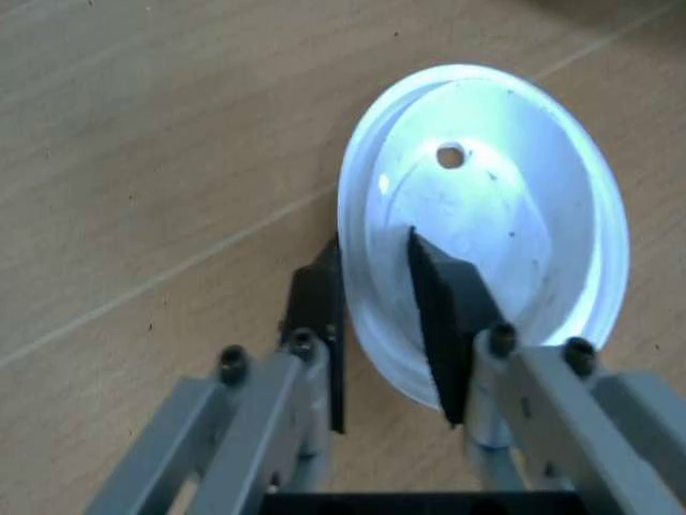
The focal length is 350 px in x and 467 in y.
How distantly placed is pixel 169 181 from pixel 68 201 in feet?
0.144

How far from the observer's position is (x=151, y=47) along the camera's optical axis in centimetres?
16.6

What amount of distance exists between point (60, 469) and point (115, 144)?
102 mm

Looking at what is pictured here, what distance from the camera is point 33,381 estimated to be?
0.136 meters

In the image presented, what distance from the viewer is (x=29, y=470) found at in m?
0.128

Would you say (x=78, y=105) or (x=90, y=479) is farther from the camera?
(x=78, y=105)

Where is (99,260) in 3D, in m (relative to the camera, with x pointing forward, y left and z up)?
(0.147, 0.103, 0.000)

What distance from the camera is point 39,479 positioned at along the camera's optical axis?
0.127m

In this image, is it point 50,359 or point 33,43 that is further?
point 33,43

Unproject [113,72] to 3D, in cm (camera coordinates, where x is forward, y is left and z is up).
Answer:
(16.3, 10.8, 6.8)

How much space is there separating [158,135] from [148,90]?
0.061 feet

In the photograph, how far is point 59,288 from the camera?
144 millimetres

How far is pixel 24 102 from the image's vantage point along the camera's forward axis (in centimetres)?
16.4

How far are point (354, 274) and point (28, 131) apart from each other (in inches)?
6.34

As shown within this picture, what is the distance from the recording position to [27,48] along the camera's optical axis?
0.562ft

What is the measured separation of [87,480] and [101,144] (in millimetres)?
106

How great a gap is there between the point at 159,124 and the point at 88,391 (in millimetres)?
90

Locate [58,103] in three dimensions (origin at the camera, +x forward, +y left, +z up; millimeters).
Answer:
(162, 133, 56)

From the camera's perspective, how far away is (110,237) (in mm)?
149

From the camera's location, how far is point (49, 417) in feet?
0.435
